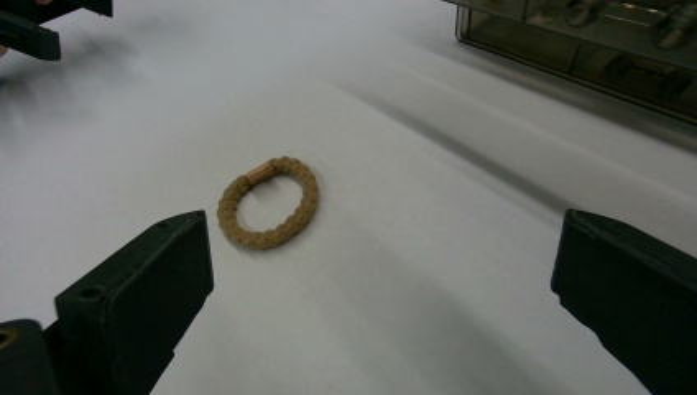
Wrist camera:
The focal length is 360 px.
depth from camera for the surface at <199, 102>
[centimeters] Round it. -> 27
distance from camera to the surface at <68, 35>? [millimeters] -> 396
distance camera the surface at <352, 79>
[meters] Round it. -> 0.25
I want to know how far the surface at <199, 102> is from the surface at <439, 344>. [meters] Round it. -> 0.23
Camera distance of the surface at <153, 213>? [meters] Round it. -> 0.20
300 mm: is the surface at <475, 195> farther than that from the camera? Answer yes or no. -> no
